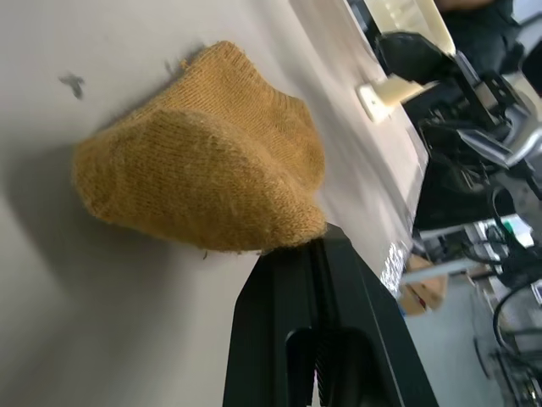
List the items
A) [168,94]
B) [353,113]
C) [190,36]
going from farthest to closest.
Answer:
[353,113], [190,36], [168,94]

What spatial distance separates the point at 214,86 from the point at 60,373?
0.418 feet

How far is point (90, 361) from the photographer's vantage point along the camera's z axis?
79 mm

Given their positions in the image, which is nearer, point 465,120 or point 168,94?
point 168,94

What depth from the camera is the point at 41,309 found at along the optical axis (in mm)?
76

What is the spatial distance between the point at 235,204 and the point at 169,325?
0.177ft

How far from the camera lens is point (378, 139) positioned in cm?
37.0

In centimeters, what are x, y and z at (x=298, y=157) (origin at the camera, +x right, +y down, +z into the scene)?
(1.6, -2.8, 19.0)

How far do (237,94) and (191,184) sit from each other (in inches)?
4.50

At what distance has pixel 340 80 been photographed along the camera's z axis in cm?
34.3

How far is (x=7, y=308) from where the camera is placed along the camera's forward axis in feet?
0.234

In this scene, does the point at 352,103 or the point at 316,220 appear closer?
the point at 316,220

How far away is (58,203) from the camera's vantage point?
8.3 cm

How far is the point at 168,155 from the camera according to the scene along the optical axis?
6.7 cm

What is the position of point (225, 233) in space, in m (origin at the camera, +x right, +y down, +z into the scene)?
(-0.009, 0.005, 0.069)

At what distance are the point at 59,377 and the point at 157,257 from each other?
0.037 m

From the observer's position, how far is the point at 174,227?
0.247ft

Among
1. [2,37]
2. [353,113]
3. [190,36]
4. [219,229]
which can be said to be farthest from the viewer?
[353,113]

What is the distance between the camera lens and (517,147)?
21.0cm

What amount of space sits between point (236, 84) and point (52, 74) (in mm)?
88

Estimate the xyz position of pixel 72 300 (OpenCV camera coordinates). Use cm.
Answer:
(-4.8, 2.3, 8.1)
